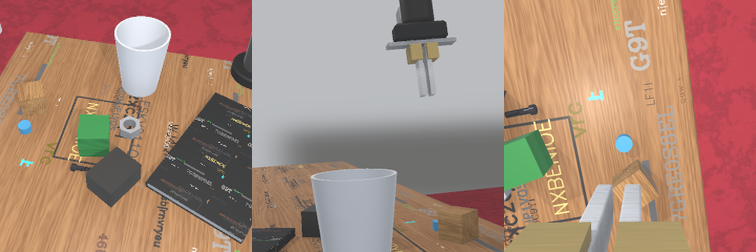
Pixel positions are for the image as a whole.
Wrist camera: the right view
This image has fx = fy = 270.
- the bolt at (522, 111) further than 0.2 meters from cam
- yes
- Estimate depth: point (711, 232).
- 1.347 meters
- In the actual world, point (532, 192) is how far from the bolt at (522, 111)?
- 0.104 meters
